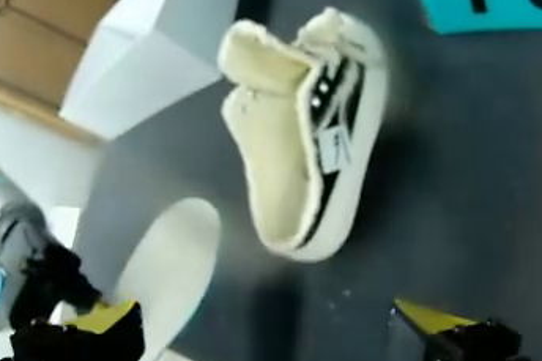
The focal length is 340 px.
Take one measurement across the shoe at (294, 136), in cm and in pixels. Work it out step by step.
Real size ≈ 13.0 cm
Endpoints: (233, 140), (377, 131)
Apparent size = √((377 − 233)² + (140 − 131)²) = 144 px
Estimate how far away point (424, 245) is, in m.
0.243
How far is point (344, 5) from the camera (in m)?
0.384
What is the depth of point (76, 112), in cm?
59.7
